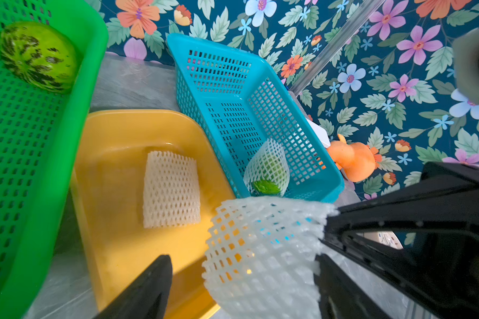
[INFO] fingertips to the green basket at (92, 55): 7.0in left; 3.8in up; 6.8in forward.
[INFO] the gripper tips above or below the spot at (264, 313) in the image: Above.
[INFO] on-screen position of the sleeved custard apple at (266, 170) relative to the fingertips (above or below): Above.
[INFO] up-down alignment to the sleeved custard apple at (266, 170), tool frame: 2.5in down.
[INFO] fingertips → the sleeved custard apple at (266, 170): 8.5in.
